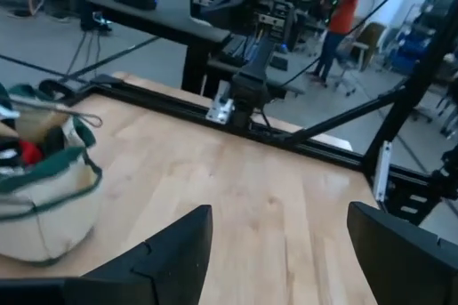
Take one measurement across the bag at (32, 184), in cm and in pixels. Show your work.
Actual span ≈ 16.9 cm
Endpoints: (22, 260), (43, 111)
Span in the image = √((43 − 22)² + (260 − 111)²) = 150 px
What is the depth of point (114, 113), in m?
0.655
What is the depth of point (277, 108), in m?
3.086
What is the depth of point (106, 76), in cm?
74.5
